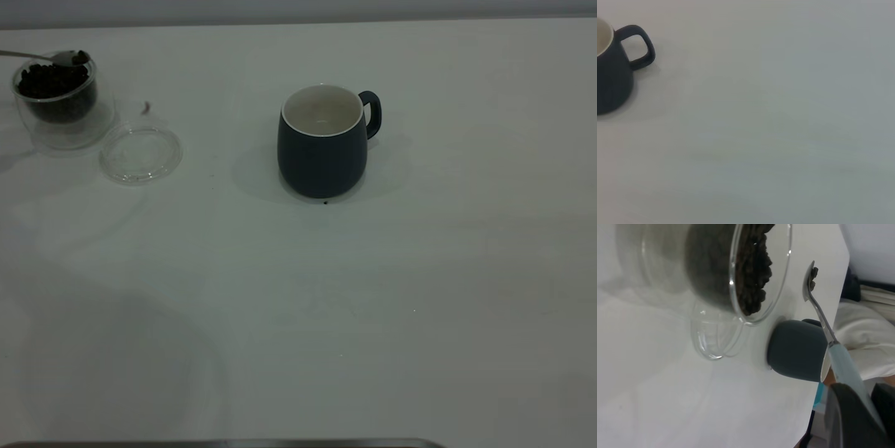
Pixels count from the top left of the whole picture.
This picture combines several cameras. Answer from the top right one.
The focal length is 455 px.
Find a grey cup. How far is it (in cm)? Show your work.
Position in the image: (598, 70)
Endpoints: (612, 27), (612, 111)
Apparent size = 111 - 27 = 84 px
Real size ≈ 9.8 cm
Distance = focal length * real size / apparent size = 455 * 9.8 / 84 = 53.1 cm
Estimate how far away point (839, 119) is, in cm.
57.2
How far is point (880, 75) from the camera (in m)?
0.61
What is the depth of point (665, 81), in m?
0.58
